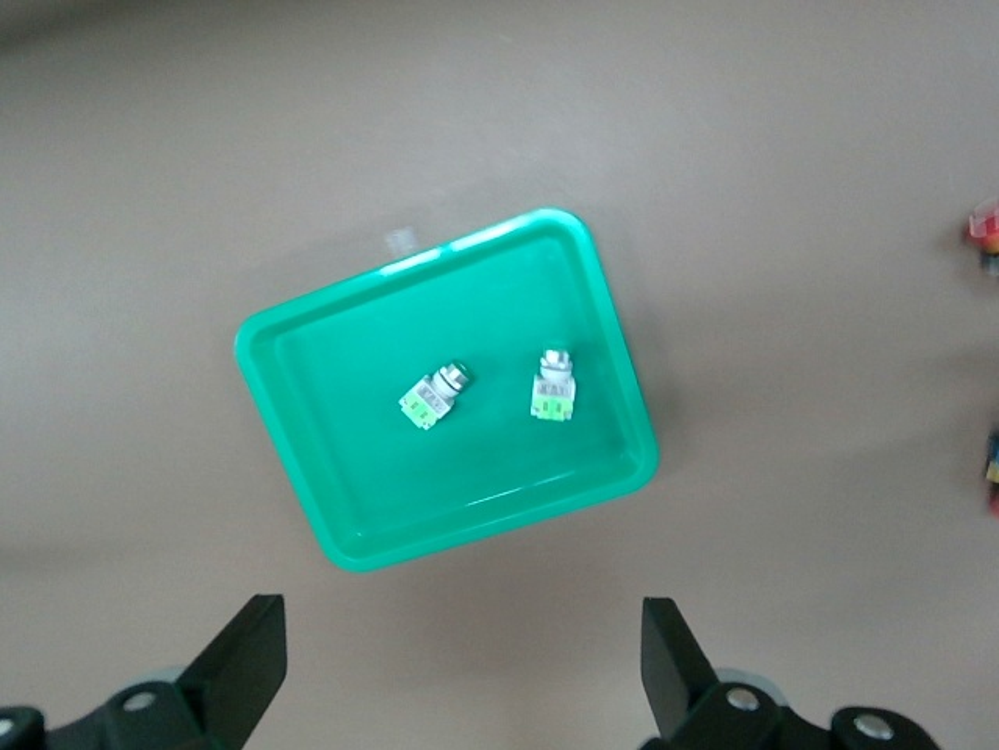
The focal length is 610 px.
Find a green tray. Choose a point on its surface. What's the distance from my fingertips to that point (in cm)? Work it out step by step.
Where the fingertips would meet: pixel (466, 610), depth ≈ 16.4 cm
Green tray: pixel (391, 491), depth ≈ 59.4 cm
Ahead = object depth - fingertip depth = 59.4 - 16.4 = 43.0 cm
Right of the fingertips ≈ -10.1 cm
Down from the fingertips ≈ 4.5 cm
Distance = √(ahead² + right² + down²) = √(43.0² + (-10.1)² + 4.5²) = 44.4 cm
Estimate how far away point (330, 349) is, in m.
0.56
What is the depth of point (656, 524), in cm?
58.9
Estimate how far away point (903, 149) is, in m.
0.50
